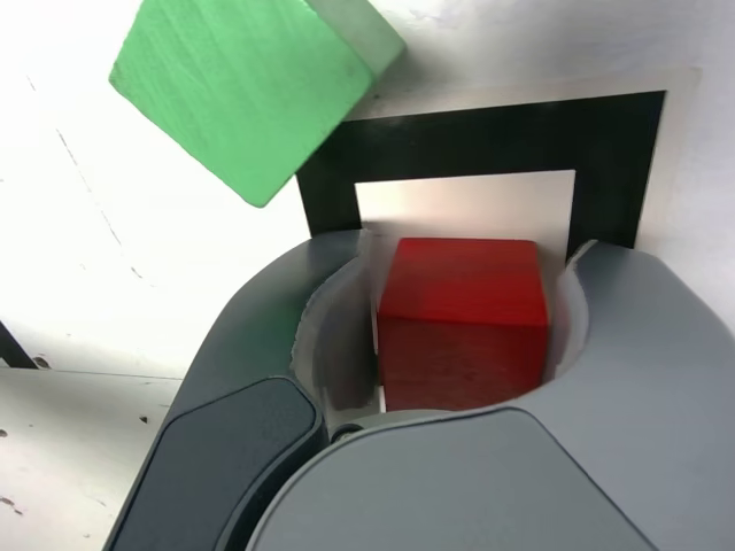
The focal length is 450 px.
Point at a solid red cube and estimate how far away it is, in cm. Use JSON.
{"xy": [463, 320], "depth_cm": 10.9}
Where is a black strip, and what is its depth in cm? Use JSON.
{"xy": [601, 138], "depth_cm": 11.3}
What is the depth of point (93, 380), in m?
0.23
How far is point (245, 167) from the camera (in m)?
0.09
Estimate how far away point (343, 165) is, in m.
0.13
